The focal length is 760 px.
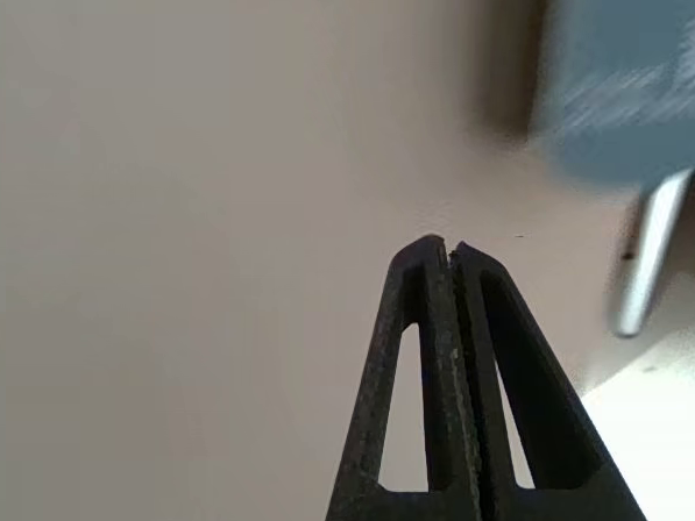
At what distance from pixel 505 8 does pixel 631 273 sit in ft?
3.80

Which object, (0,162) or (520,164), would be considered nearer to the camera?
(0,162)

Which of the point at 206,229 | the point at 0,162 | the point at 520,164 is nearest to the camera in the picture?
the point at 0,162

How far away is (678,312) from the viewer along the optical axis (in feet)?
4.82

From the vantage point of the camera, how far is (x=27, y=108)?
23.5 centimetres

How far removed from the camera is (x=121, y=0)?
0.23 metres

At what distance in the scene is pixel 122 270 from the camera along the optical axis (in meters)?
0.28

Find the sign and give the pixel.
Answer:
(664, 41)

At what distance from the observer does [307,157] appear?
0.29 metres

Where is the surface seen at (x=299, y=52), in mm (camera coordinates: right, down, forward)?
(-16, -71, 265)

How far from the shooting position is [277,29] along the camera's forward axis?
0.26 m

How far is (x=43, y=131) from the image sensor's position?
24.0 cm

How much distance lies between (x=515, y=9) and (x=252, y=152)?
117 mm

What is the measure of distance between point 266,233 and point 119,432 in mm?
111

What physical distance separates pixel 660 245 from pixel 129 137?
1.20 m

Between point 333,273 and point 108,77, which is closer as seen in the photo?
point 108,77

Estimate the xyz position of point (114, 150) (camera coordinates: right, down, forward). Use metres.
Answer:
(-0.077, -0.036, 0.255)

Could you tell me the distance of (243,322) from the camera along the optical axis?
1.061ft
